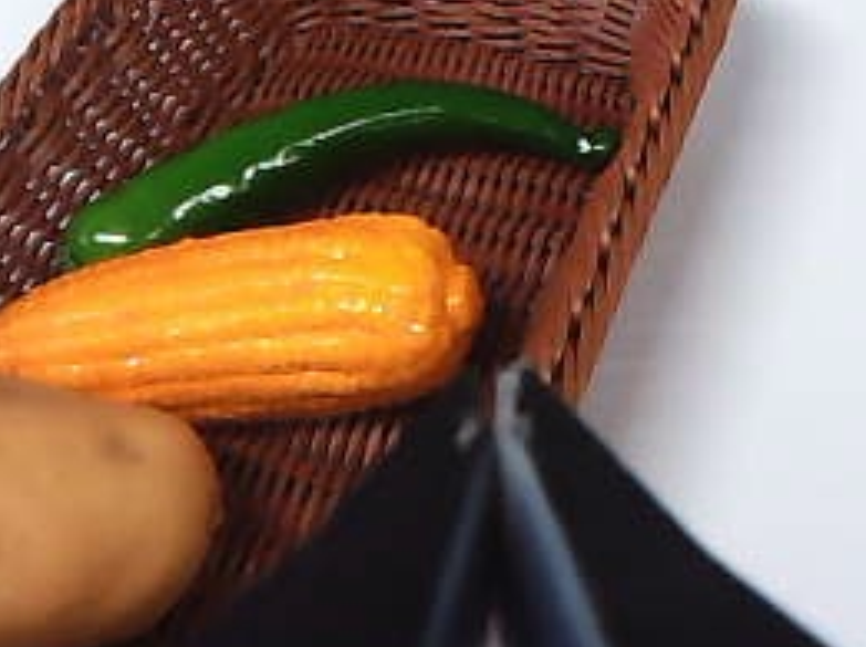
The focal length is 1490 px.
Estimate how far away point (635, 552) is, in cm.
9.5
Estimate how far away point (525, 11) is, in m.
0.474
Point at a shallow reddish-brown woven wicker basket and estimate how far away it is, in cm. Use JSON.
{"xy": [648, 131], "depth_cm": 38.4}
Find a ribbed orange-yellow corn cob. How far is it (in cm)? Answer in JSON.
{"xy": [237, 320], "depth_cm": 36.7}
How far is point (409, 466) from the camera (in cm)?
10.7
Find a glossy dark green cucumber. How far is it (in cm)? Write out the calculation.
Location: (323, 157)
Endpoints: (89, 201), (559, 113)
Apparent size = √((559 - 89)² + (201 - 113)²) = 478 px
Actual size ≈ 13.6 cm
Distance from the camera = focal length · actual size / apparent size = 1490 · 13.6 / 478 = 42.4 cm
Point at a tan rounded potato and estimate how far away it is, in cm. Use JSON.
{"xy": [18, 515], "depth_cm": 32.4}
